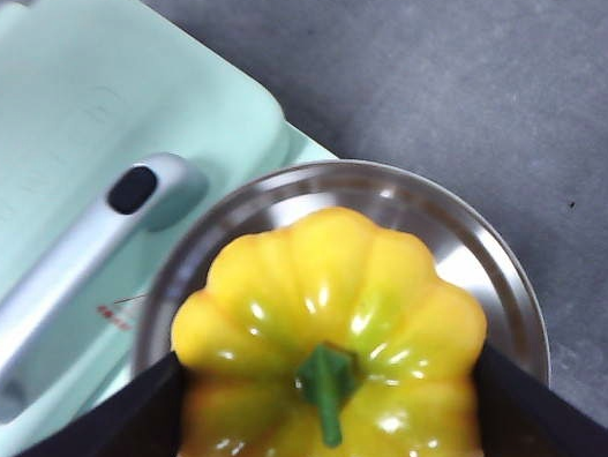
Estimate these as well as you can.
* **depth of point (39,99):** 28.4 cm.
* **point (389,143) camera depth:** 36.6 cm.
* **depth reading for the pumpkin at (329,362):** 10.2 cm.
